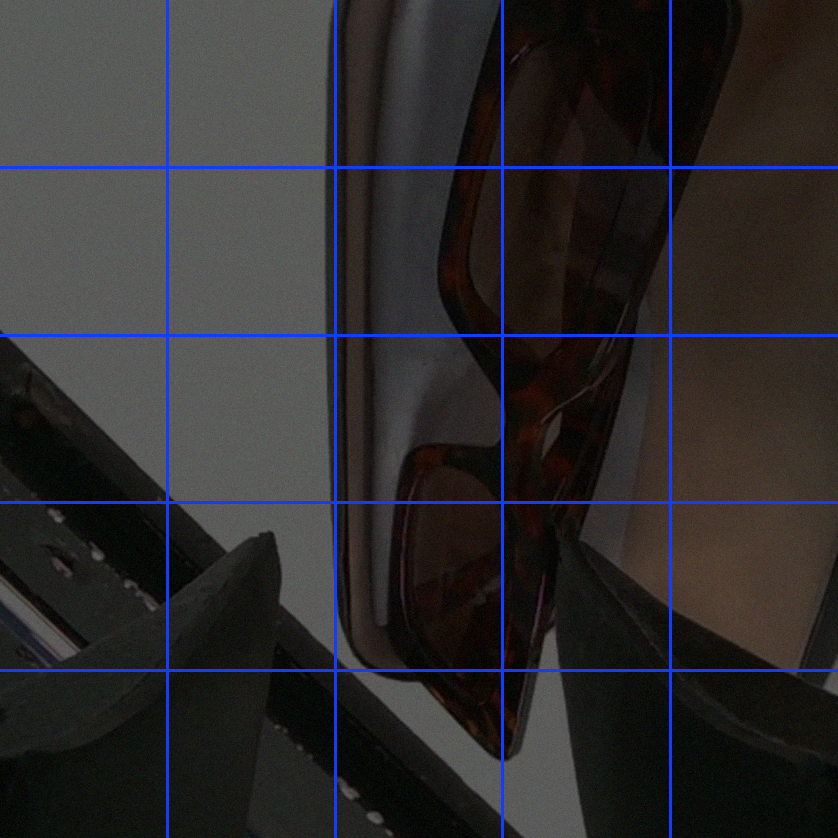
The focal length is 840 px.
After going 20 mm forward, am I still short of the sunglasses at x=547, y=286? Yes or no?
Yes.

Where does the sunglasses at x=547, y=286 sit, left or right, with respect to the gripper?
right

